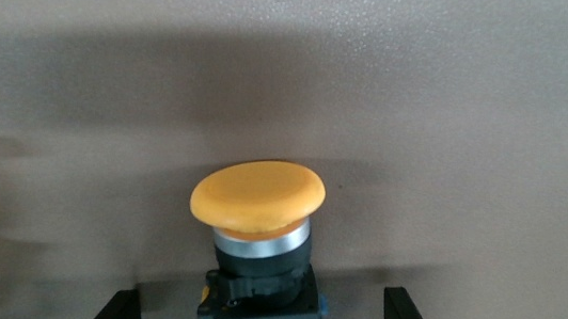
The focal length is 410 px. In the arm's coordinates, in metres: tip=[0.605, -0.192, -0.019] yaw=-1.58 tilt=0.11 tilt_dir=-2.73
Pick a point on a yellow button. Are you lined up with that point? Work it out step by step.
Yellow button: pixel (252, 196)
Where the gripper would land: (262, 295)
Offset right in the picture ≈ 0.000 m
Offset up in the picture ≈ 0.053 m
Picture right, in the arm's axes = (cos(yaw), sin(yaw)) = (cos(-1.58), sin(-1.58)) = (-0.009, -1.000)
Picture up, in the arm's axes = (-sin(yaw), cos(yaw)) = (1.000, -0.009)
Move = offset right * picture right + offset up * picture up = 0.000 * (-0.009, -1.000) + 0.053 * (1.000, -0.009) = (0.053, 0.000) m
Target = tip + move = (0.605, -0.192) + (0.053, 0.000) = (0.658, -0.192) m
Length of the move = sqrt(0.053^2 + 0.000^2) = 0.053 m
Lined up (within 0.02 m)? 0.053 >= 0.02, so no
